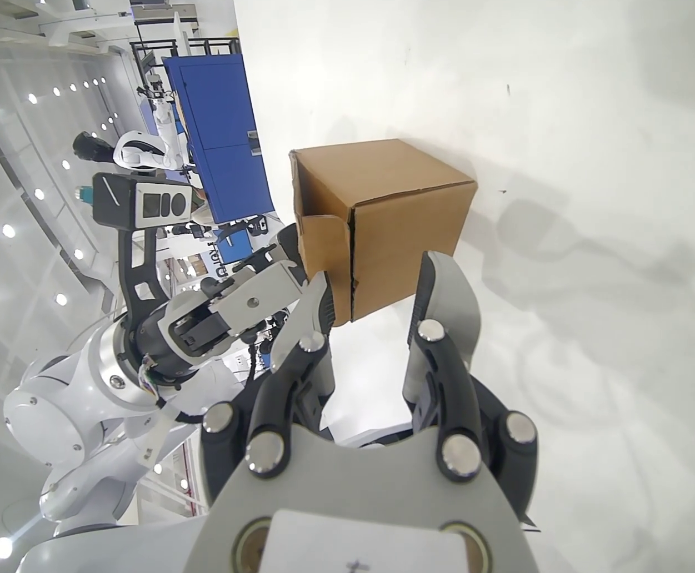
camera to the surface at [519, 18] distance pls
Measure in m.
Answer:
0.098 meters.
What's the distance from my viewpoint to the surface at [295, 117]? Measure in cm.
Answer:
33.0 centimeters.
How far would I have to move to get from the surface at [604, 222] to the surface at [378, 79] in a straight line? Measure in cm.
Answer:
17.0 centimeters.
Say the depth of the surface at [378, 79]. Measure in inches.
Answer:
7.2 inches.
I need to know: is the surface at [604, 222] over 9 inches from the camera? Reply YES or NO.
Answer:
NO.
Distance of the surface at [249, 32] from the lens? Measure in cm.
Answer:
37.6 centimeters.
